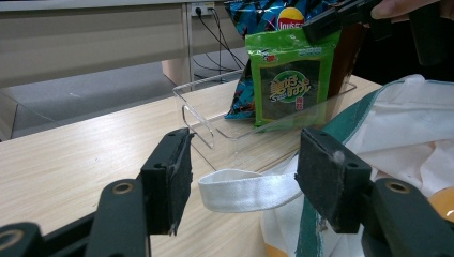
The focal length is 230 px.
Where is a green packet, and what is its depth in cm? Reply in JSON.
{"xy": [290, 62], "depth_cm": 31.3}
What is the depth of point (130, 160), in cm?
33.2
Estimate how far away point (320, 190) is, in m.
0.086
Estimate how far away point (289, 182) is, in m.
0.163
